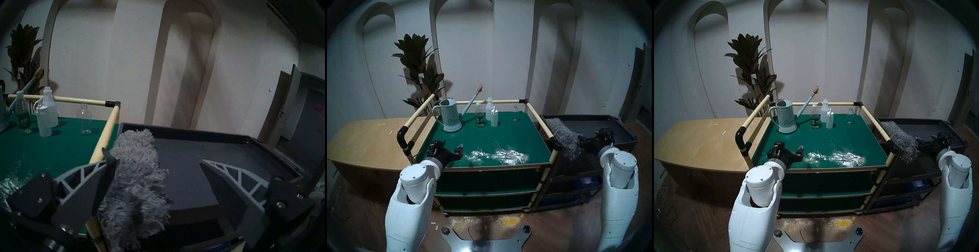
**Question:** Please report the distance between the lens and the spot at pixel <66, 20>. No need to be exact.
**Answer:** 4 feet.

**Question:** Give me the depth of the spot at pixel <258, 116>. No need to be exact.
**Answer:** 8 feet.

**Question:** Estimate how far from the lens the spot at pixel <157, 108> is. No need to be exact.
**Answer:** 6 feet.

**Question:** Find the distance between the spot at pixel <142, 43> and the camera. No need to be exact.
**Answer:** 4 feet.

